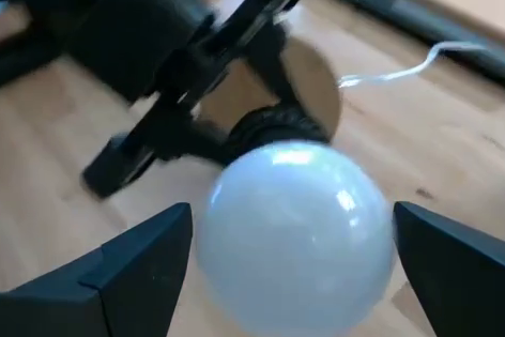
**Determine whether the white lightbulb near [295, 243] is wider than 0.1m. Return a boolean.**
False

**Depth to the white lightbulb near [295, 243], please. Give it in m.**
Approximately 0.091m

